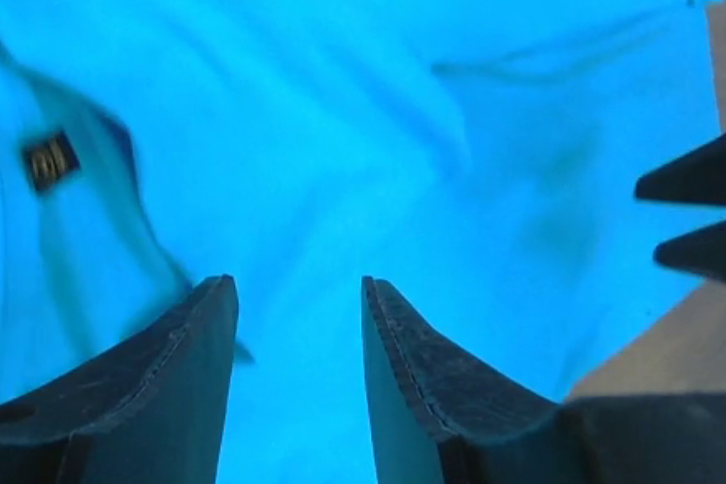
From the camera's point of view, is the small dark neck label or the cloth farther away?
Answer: cloth
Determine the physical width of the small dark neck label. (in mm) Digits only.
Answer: 16
